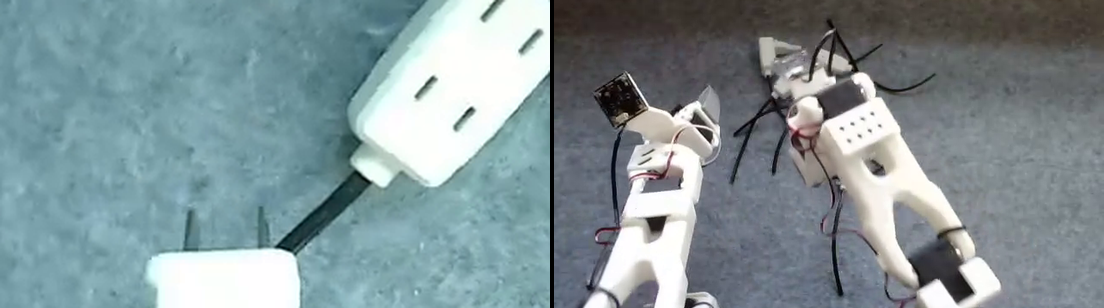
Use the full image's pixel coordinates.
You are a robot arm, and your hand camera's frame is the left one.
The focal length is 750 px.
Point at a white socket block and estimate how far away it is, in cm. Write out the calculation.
Location: (463, 70)
Edge pixels: (398, 35), (501, 126)
Span in pixels = sqrt((501 - 398)**2 + (126 - 35)**2) = 137 px
Real span ~ 3.1 cm
Depth = focal length * real span / span in pixels = 750 * 3.1 / 137 = 17.0 cm
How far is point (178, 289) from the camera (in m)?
0.122
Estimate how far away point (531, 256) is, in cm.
20.6
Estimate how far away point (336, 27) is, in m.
0.184
